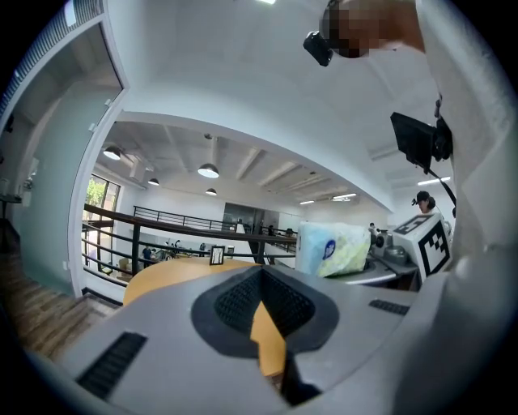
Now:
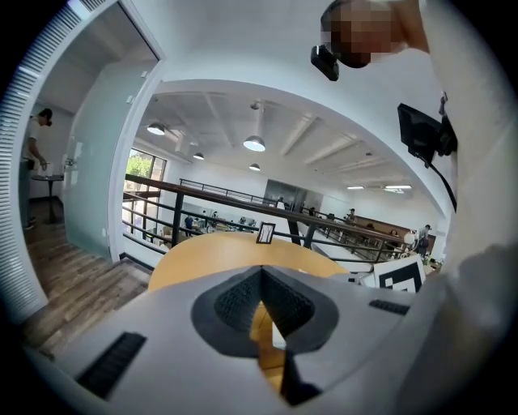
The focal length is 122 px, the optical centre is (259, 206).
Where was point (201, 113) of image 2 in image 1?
[157, 138]
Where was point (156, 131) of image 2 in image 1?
[112, 156]
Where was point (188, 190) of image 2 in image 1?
[145, 222]
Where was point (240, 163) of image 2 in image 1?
[197, 188]
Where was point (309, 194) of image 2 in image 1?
[266, 213]
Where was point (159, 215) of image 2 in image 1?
[113, 245]
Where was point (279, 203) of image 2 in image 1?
[239, 226]
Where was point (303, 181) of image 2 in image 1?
[259, 202]
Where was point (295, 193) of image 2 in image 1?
[254, 213]
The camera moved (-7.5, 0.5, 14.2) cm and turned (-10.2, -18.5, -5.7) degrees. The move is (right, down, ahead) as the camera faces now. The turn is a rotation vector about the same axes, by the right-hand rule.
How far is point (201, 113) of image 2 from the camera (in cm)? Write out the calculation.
Match in image 1: (157, 138)
Lens distortion: too large to triangulate
Depth by eye ≈ 270.0 cm
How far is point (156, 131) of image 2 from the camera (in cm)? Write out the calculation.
Match in image 1: (112, 156)
Lens distortion: too large to triangulate
Depth by eye ≈ 193.2 cm
